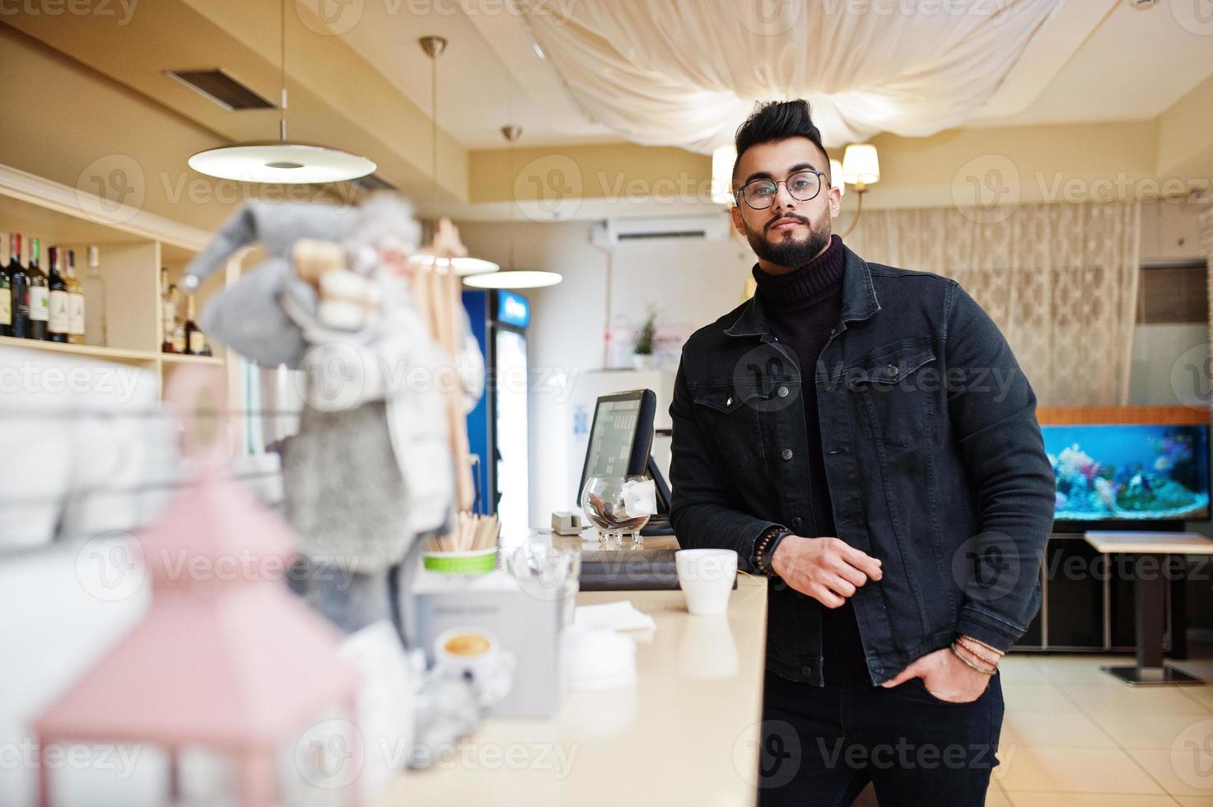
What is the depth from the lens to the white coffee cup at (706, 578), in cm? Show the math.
Opposite edges: (707, 549), (707, 616)
Actual size across the line of sight ≈ 9.6 cm
Size in the image = 616 − 549 = 67 px
Focal length ≈ 930 px
Depth = focal length × actual size ÷ size in the image = 930 × 9.6 ÷ 67 = 133.3 cm
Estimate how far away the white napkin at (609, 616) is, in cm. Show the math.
Opposite edges: (573, 618), (652, 618)
Actual size across the line of sight ≈ 10.4 cm
Size in the image = 652 − 573 = 79 px
Depth = focal length × actual size ÷ size in the image = 930 × 10.4 ÷ 79 = 122.4 cm
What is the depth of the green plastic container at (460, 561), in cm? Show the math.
Opposite edges: (423, 564), (497, 561)
Actual size across the line of sight ≈ 6.6 cm
Size in the image = √((497 − 423)² + (564 − 561)²) = 74 px
Depth = focal length × actual size ÷ size in the image = 930 × 6.6 ÷ 74 = 82.9 cm
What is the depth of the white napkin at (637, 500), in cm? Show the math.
Opposite edges: (632, 478), (632, 518)
Actual size across the line of sight ≈ 8.7 cm
Size in the image = 518 − 478 = 40 px
Depth = focal length × actual size ÷ size in the image = 930 × 8.7 ÷ 40 = 202.3 cm
